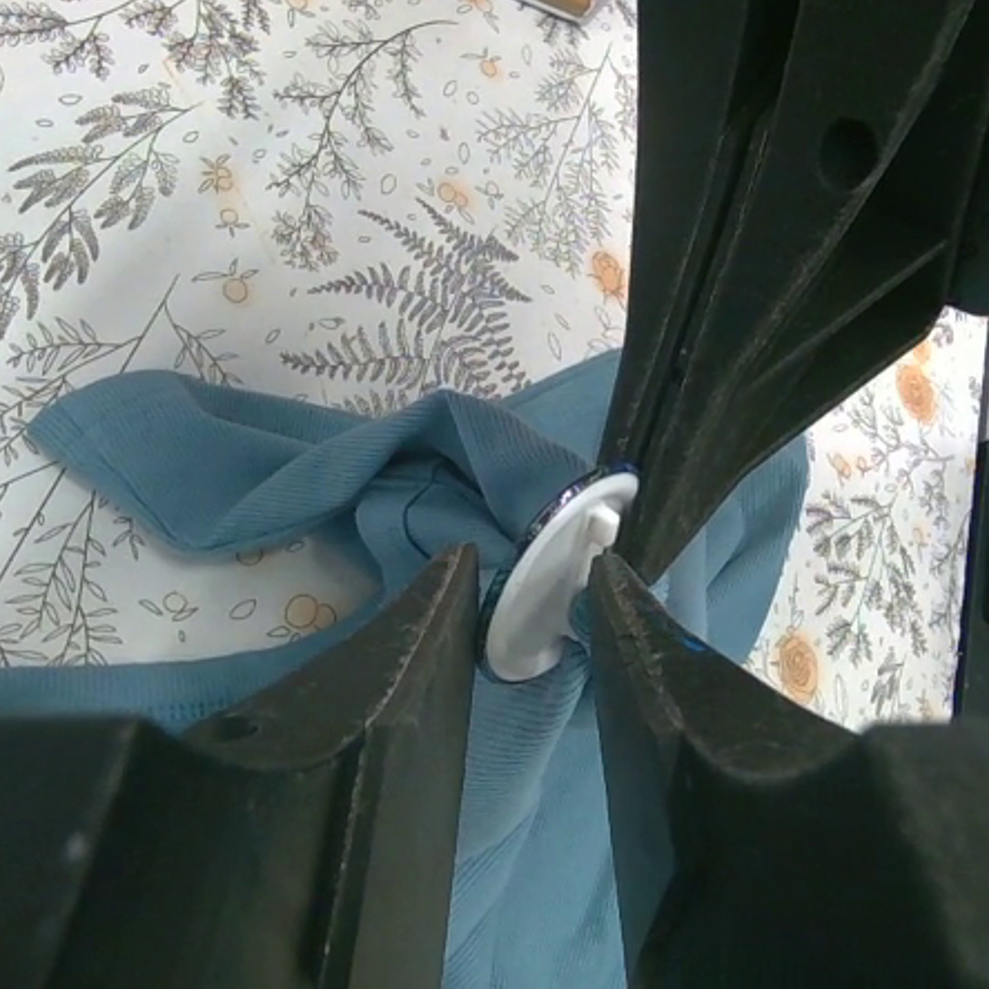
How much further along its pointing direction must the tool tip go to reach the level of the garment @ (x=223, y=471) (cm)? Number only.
7.7
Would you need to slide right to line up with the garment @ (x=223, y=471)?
no
